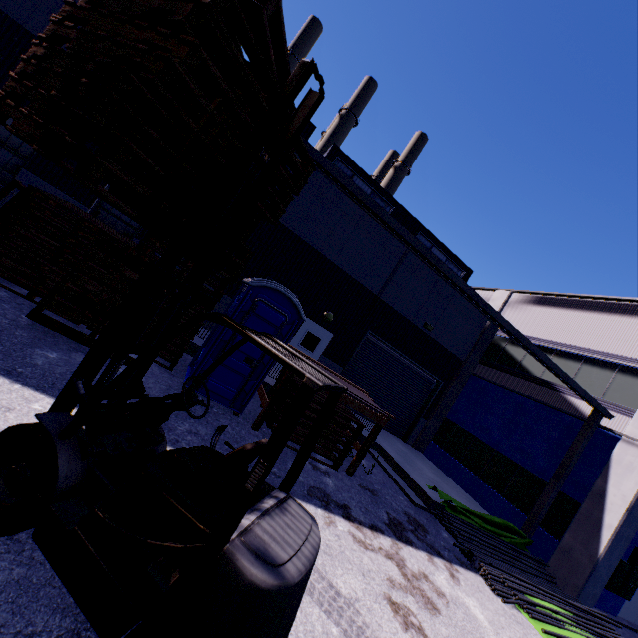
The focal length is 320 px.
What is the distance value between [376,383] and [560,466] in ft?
23.6

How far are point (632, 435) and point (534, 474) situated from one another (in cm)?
335

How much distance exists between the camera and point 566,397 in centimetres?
1233

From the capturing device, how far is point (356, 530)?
556 cm

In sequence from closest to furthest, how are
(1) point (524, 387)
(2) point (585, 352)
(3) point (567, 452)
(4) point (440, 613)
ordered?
(4) point (440, 613) < (3) point (567, 452) < (2) point (585, 352) < (1) point (524, 387)

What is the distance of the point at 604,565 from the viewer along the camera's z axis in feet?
30.4

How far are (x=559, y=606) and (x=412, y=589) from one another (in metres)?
5.65

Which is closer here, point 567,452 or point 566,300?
point 567,452

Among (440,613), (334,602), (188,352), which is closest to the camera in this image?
(334,602)

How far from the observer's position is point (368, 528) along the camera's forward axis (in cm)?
590

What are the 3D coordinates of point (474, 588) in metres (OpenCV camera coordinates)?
(3.03, 5.27, 6.23)

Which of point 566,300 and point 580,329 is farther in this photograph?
point 566,300

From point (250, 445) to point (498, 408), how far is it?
15.1m

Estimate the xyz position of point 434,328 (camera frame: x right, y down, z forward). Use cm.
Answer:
(553, 45, 1532)

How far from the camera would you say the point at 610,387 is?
11469 mm

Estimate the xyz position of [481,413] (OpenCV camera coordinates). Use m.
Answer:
(7.58, 4.38, 14.84)

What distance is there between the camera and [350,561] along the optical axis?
4.62m

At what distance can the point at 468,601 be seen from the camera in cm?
561

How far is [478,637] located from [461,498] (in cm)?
722

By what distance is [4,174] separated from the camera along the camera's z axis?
9.80m

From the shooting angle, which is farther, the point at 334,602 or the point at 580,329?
the point at 580,329

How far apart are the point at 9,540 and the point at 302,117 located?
4.36m

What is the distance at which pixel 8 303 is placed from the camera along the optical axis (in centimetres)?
563
